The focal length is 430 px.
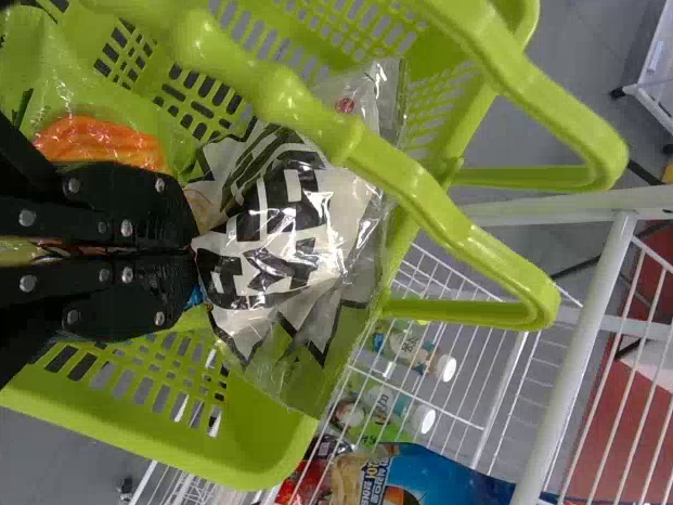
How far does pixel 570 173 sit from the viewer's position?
142 millimetres

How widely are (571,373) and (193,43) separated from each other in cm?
25.0

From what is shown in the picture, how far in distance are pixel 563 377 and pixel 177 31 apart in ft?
0.828

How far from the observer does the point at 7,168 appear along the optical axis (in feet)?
0.328

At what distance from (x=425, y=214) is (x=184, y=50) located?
59mm

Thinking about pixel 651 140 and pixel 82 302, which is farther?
pixel 651 140

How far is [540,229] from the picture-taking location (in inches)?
60.73

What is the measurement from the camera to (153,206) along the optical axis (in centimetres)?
14.1

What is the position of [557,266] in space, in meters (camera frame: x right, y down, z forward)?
(0.819, 0.050, 1.561)

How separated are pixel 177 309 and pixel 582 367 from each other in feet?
0.722

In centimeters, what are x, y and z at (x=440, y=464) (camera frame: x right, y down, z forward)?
(9.7, 19.8, 39.6)

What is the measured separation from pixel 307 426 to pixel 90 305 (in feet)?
0.521

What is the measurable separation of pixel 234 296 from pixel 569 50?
1934mm

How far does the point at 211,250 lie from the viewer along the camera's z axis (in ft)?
0.525

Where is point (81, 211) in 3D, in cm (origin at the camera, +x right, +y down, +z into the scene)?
(-6.7, -1.1, 11.2)

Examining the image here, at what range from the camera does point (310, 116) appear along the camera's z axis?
0.287ft

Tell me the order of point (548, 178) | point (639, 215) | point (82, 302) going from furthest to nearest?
point (639, 215) > point (548, 178) > point (82, 302)

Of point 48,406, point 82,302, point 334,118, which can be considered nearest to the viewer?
point 334,118

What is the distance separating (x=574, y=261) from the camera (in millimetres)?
1593

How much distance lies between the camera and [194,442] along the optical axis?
0.247 meters

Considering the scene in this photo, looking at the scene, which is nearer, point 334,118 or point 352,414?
point 334,118

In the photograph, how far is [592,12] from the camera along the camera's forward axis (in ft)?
5.536

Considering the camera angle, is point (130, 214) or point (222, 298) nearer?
point (130, 214)
